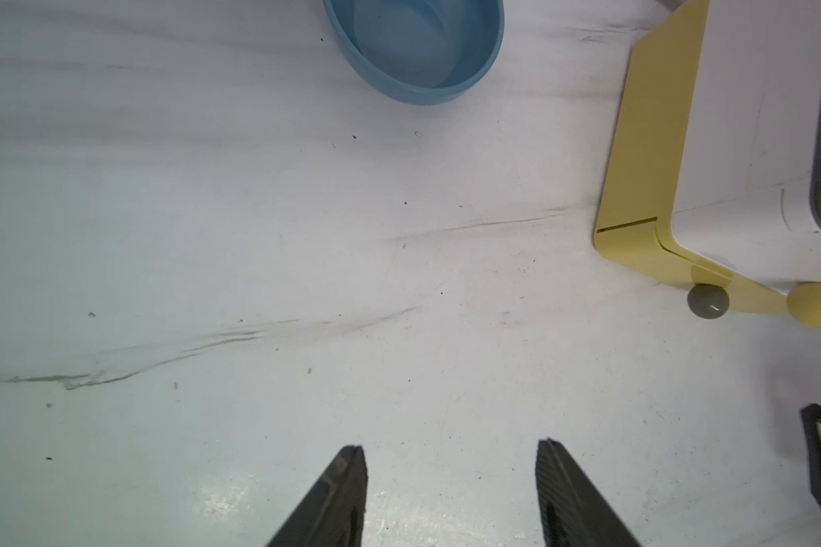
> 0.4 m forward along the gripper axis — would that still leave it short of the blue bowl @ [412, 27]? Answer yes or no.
no
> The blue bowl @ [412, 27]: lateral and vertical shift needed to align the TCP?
0.019 m left, then 0.119 m up
